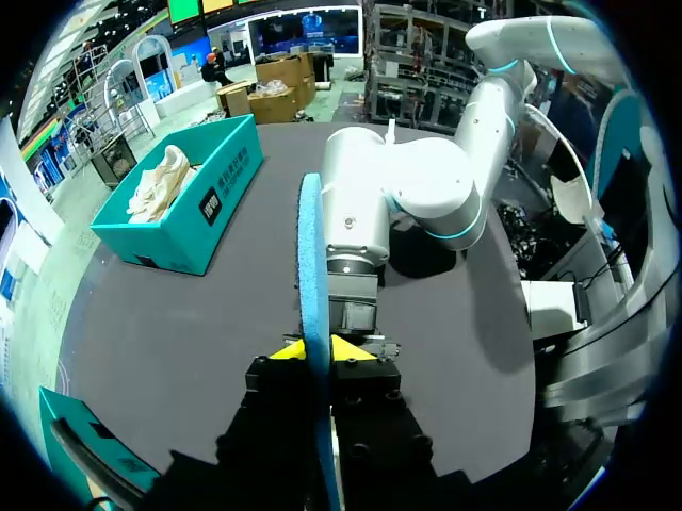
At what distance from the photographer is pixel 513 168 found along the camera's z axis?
1863 mm

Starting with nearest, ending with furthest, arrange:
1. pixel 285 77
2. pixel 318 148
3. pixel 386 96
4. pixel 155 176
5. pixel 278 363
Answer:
pixel 278 363 < pixel 155 176 < pixel 318 148 < pixel 386 96 < pixel 285 77

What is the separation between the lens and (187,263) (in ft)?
1.078

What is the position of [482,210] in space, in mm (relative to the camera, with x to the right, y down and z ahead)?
(202, -60, 254)

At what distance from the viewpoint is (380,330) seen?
309 mm

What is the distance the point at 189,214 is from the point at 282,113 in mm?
2443

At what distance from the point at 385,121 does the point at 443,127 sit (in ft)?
1.967

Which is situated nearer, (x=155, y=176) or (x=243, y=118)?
(x=155, y=176)

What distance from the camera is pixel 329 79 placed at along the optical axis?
326.8cm

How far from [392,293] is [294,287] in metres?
0.154

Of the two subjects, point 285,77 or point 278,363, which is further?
point 285,77

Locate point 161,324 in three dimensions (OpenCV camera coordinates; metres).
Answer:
(-0.308, 0.125, 0.305)

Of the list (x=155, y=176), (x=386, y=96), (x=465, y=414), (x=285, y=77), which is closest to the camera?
(x=465, y=414)

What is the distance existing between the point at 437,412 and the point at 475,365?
94 mm

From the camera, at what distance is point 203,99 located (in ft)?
10.796

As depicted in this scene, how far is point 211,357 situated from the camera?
282 mm

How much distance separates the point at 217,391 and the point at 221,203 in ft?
1.089

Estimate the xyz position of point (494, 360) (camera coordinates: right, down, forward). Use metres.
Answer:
(0.261, 0.170, 0.264)

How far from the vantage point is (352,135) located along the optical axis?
27.5cm

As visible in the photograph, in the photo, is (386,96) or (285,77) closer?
(386,96)

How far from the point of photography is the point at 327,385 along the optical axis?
88 millimetres

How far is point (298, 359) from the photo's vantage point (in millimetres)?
91

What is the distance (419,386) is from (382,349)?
0.114 m
